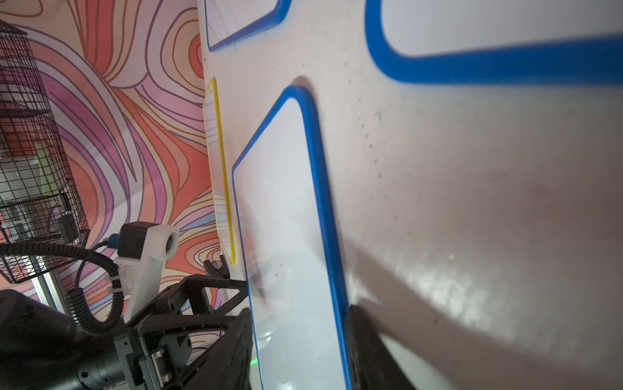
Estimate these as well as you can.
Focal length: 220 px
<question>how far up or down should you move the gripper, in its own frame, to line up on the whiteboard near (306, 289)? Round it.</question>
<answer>The gripper should go 0.03 meters down.</answer>
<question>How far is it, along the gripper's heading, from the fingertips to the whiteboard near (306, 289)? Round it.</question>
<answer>Estimated 0.04 meters.</answer>
